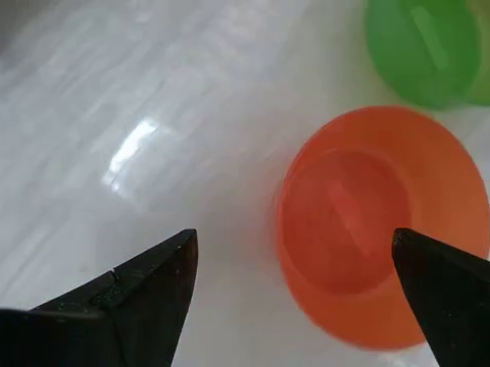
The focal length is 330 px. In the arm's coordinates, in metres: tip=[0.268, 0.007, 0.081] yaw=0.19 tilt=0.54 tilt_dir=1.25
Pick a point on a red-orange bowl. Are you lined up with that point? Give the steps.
Red-orange bowl: pixel (381, 220)
Where the gripper would land: (243, 236)
Gap right in the picture ≈ 0.085 m
Gap up in the picture ≈ 0.009 m
Picture right, in the arm's axes = (cos(yaw), sin(yaw)) = (cos(0.19), sin(0.19)) = (0.982, 0.189)
Picture up, in the arm's axes = (-sin(yaw), cos(yaw)) = (-0.189, 0.982)
Move = gap right · picture right + gap up · picture up = 0.085 · (0.982, 0.189) + 0.009 · (-0.189, 0.982) = (0.082, 0.025) m
New position = tip + move = (0.268, 0.007) + (0.082, 0.025) = (0.350, 0.032) m
Distance to move = √(0.082² + 0.025²) = 0.086 m
Lined up (within 0.02 m)? 0.086 ≥ 0.02, so no
